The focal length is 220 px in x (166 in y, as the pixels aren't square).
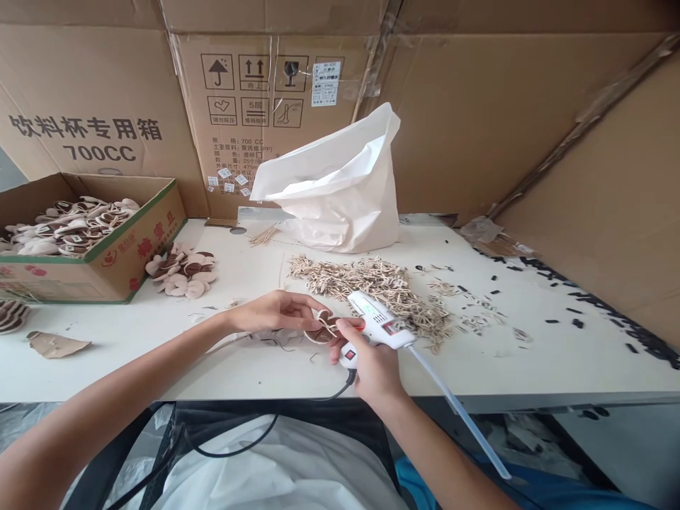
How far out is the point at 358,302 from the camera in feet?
1.218

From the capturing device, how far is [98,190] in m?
0.449

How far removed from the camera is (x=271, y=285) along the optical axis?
0.468m

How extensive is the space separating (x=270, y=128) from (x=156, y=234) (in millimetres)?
410

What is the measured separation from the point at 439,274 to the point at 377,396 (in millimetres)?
424

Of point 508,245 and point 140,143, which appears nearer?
point 140,143

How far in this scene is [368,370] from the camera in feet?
1.009

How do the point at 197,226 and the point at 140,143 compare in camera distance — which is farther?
the point at 197,226

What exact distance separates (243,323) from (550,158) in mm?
857

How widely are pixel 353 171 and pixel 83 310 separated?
592mm

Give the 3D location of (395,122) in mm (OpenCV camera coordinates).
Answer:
(76, -265, 380)

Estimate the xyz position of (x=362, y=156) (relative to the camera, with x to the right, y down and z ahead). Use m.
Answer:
(0.034, -0.222, 0.413)

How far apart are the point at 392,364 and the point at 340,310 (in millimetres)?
161

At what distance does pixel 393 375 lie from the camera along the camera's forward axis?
32.0 cm

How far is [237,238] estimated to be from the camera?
0.583 m

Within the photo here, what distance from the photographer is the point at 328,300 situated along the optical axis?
1.559ft

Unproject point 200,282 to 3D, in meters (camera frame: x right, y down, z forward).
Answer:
(-0.280, 0.074, 0.399)

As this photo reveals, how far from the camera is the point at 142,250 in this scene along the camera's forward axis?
35.7cm

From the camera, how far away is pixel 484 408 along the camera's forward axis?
102.4 cm

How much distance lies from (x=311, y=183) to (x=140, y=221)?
0.350 meters

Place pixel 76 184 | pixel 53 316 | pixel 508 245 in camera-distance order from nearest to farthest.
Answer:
pixel 53 316 → pixel 76 184 → pixel 508 245

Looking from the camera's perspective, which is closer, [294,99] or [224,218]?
[294,99]

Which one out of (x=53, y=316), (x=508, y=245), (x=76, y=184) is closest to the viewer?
(x=53, y=316)
